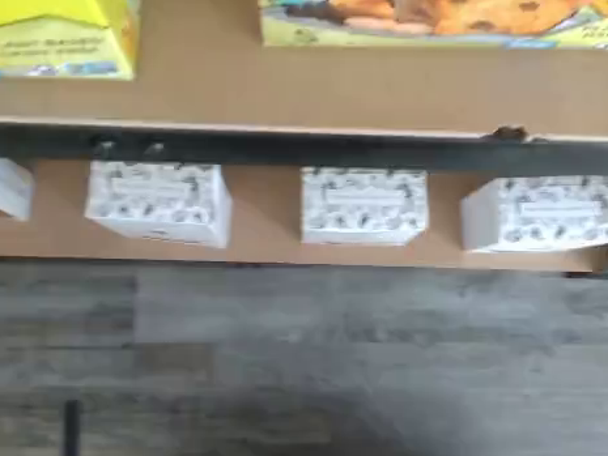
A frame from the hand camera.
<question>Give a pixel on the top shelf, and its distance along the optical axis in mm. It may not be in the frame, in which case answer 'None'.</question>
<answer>(323, 93), 305 millimeters</answer>
